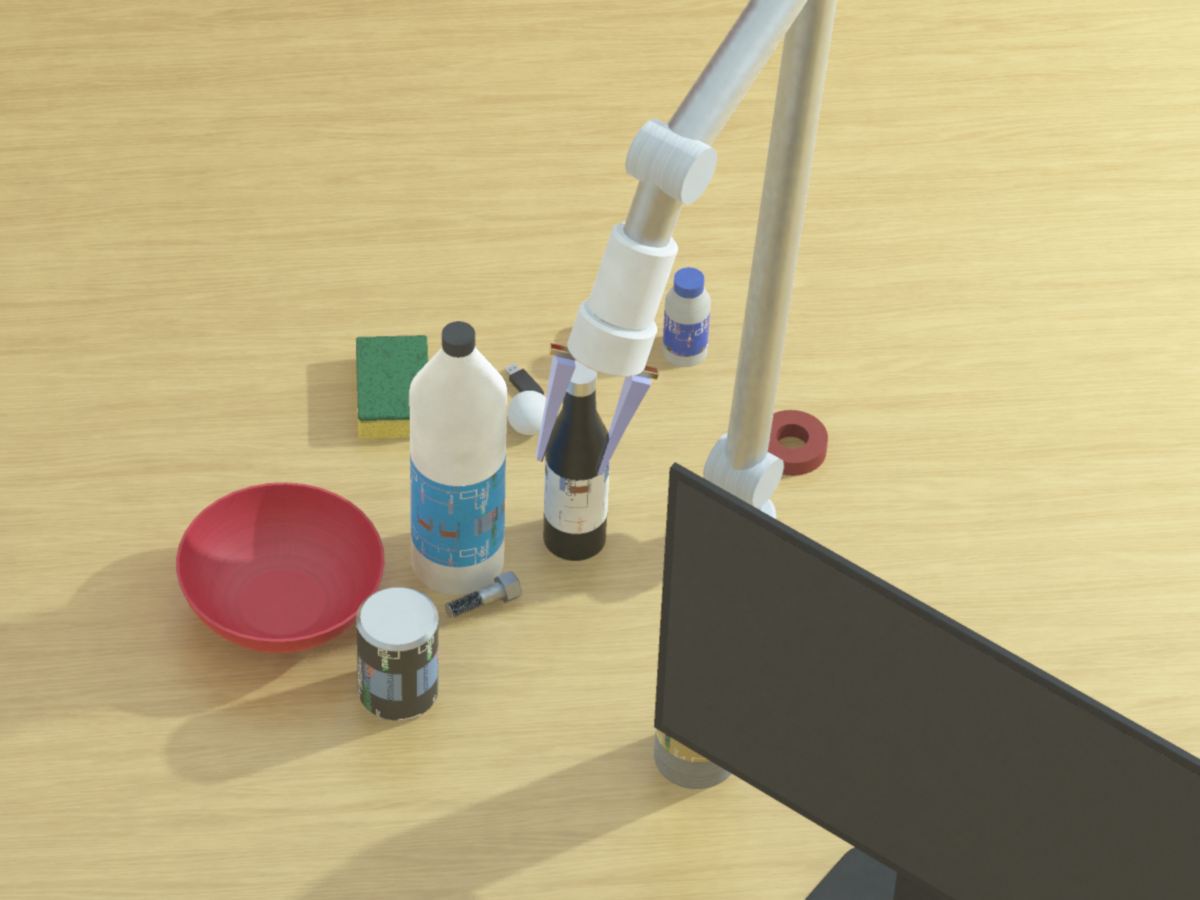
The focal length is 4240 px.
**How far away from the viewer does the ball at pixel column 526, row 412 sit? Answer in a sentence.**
I'd say 408 centimeters.

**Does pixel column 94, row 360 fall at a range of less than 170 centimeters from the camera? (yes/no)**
no

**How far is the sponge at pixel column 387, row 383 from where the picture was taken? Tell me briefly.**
Around 411 centimeters.

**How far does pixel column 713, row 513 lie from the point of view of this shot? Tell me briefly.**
Close to 346 centimeters.

